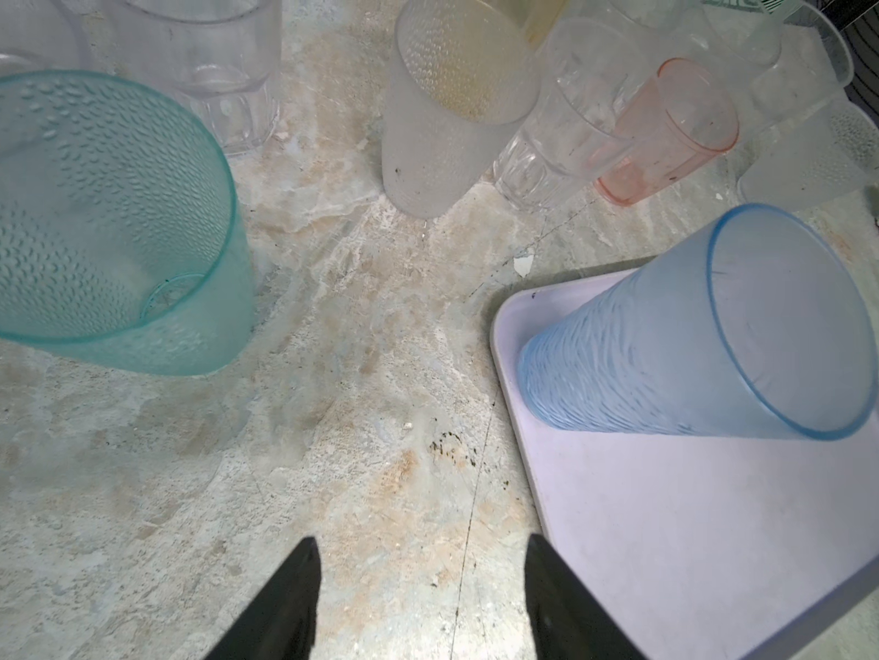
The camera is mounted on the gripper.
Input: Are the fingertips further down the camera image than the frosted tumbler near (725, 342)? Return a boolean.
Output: True.
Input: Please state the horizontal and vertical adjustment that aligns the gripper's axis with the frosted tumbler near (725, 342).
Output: 9.8cm right / 3.4cm up.
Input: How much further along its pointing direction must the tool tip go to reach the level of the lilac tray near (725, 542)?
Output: About 11.5cm.
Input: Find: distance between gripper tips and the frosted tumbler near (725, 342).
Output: About 11.2cm.
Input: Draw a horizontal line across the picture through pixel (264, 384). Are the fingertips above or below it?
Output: Below.
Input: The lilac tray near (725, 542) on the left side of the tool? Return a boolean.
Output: False
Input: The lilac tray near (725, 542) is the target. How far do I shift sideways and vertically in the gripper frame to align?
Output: 22.2cm right / 15.6cm down.
